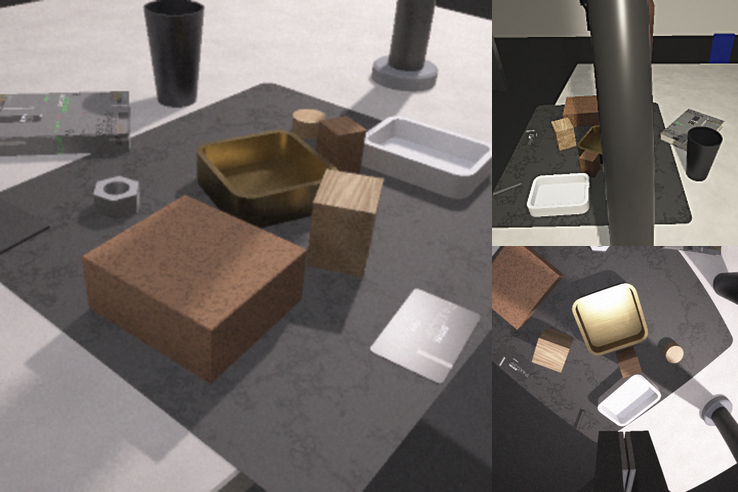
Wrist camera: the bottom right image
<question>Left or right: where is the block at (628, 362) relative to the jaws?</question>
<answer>I'm going with right.</answer>
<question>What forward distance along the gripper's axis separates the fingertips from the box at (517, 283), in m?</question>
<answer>Roughly 0.258 m.</answer>
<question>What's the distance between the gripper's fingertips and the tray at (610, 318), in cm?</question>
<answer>Distance is 30.9 cm.</answer>
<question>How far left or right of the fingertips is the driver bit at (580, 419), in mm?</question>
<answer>It comes to 63 mm left.</answer>
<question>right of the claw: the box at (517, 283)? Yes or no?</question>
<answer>No</answer>
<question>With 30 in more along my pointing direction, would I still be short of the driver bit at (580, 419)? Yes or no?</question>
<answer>No</answer>
